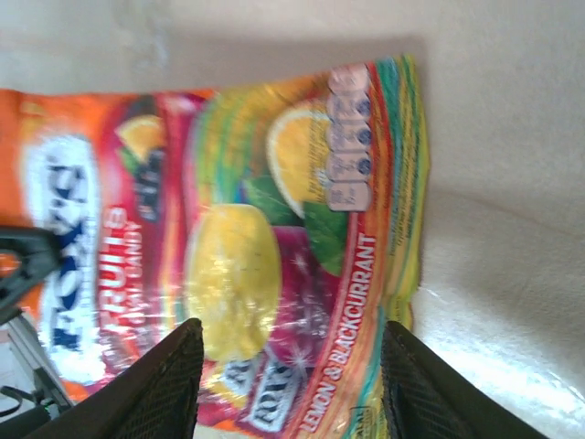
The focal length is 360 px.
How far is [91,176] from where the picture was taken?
129 mm

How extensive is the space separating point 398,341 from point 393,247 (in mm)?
29

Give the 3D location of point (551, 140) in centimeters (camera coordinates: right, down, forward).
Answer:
(6.5, -1.9, 8.8)

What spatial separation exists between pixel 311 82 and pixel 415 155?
0.121 feet

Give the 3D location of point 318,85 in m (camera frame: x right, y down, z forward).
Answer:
(0.008, -0.038, 0.104)

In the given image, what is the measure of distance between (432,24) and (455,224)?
0.058m

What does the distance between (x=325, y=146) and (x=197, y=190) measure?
0.041 metres

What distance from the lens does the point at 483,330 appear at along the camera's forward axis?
0.345 feet

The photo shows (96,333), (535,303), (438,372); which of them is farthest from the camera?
(96,333)

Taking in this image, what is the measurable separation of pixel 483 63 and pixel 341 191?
0.051 m

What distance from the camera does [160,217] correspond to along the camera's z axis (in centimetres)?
11.7

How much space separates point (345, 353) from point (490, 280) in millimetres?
47

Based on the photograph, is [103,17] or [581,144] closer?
[581,144]

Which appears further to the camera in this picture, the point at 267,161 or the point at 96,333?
the point at 96,333

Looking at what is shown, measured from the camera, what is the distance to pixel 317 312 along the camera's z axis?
4.17 inches

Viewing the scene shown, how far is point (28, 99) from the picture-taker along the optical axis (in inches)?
5.46

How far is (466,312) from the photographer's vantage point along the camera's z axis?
108 mm

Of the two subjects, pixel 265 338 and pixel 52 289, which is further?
pixel 52 289

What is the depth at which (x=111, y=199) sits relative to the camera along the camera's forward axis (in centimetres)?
12.5

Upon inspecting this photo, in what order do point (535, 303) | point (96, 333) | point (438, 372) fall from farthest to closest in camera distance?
point (96, 333) → point (535, 303) → point (438, 372)

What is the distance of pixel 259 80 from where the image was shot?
5.95 inches

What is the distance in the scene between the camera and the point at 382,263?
103mm

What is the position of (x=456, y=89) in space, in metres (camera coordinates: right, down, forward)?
(0.047, -0.036, 0.101)
